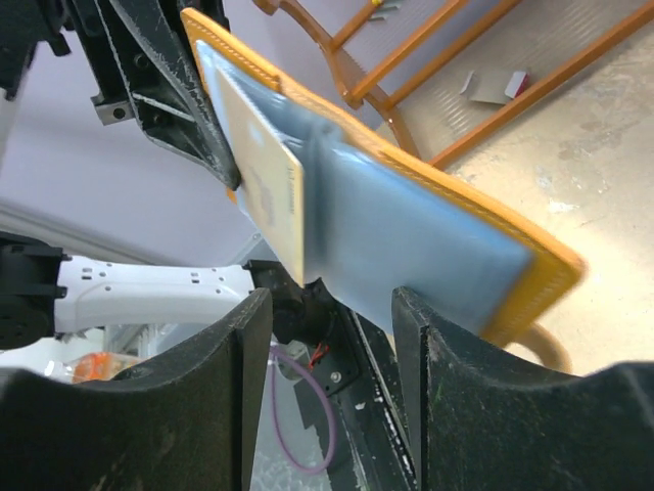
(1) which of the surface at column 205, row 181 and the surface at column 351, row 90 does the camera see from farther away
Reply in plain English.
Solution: The surface at column 205, row 181 is further away.
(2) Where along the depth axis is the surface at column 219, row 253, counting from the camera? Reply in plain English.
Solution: That's 82.8 cm.
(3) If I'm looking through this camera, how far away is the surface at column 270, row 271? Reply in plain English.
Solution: The surface at column 270, row 271 sits about 50.3 cm away.
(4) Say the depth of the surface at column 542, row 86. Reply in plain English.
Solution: 45.4 cm from the camera.
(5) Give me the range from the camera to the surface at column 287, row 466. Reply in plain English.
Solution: Depth: 54.0 cm.
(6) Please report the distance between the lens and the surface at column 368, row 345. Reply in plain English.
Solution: Roughly 52.2 cm.
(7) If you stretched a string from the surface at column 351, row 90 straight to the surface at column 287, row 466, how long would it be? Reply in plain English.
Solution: Around 49.3 cm.
